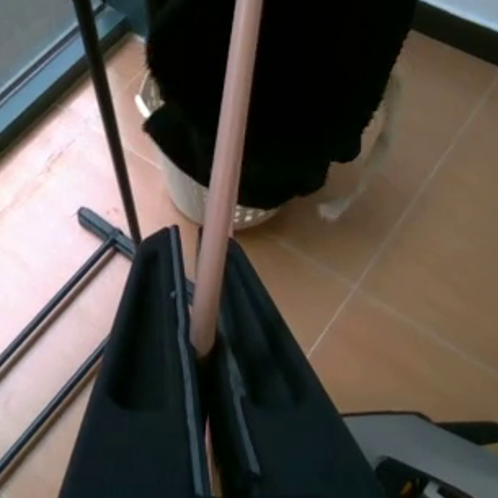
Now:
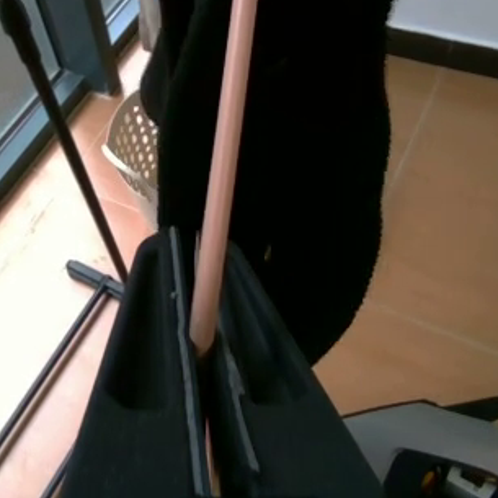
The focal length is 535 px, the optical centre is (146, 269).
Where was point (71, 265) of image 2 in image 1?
[82, 212]
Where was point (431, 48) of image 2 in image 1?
[495, 46]
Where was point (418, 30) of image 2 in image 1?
[486, 24]
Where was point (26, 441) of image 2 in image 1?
[12, 381]
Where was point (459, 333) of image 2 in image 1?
[462, 348]
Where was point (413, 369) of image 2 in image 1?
[409, 376]
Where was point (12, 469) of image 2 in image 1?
out of view
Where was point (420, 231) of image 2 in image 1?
[444, 237]
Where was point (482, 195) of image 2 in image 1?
out of view
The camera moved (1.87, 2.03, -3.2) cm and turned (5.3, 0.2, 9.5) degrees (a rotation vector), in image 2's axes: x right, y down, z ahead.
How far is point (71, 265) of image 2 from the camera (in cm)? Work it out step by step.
Same point in image 1: (82, 212)
Lens distortion: small
Corrected for the turn = (82, 212) rotated by (-5.3, -0.2, -9.5) degrees = (76, 273)
Parallax in y = 273 − 265 = 8 px, too small to triangulate
Depth ≈ 133.7 cm
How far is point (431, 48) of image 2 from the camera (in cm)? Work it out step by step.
Same point in image 1: (495, 46)
Lens distortion: too large to triangulate
Depth ≈ 149.0 cm
